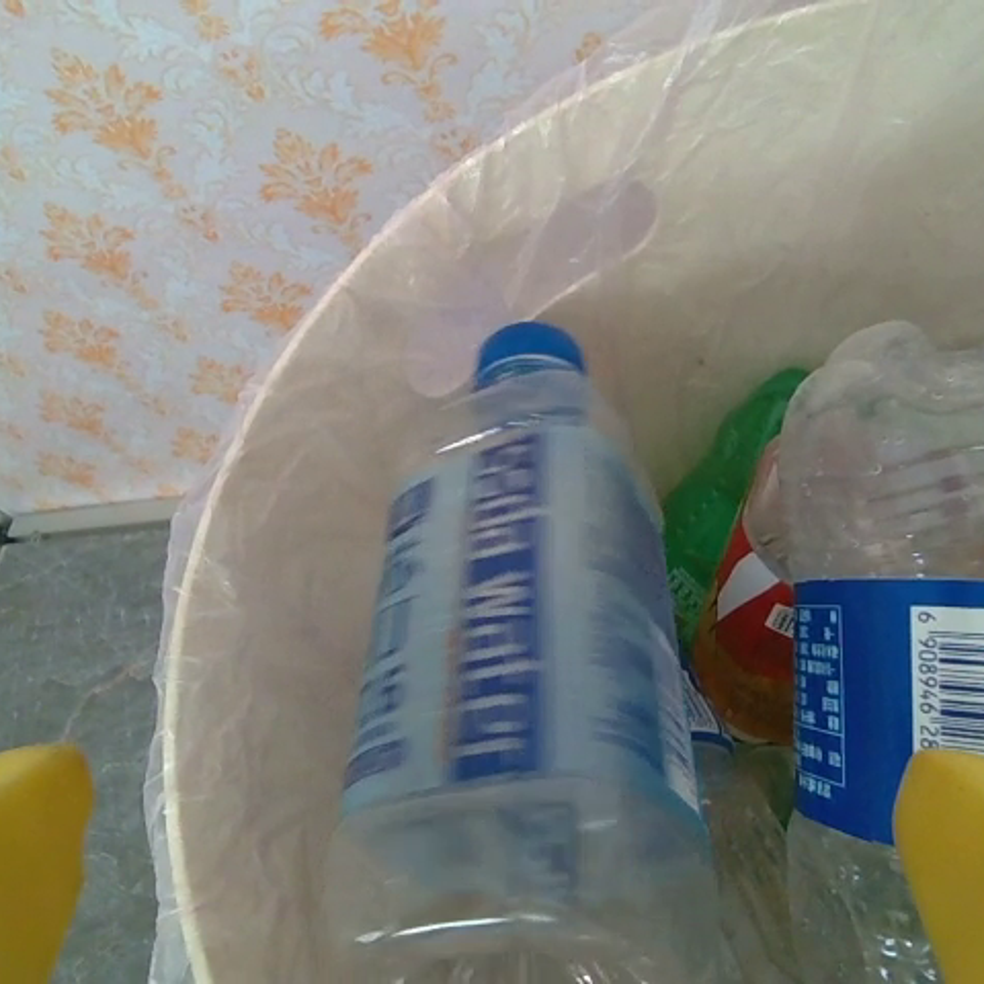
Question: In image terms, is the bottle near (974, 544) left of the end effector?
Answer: Nope

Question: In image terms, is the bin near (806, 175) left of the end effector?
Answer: Nope

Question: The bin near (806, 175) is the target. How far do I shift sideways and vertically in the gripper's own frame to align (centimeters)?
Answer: Right 8.6 cm, then up 5.3 cm

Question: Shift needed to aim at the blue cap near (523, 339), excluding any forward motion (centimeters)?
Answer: Right 0.8 cm, then up 0.9 cm

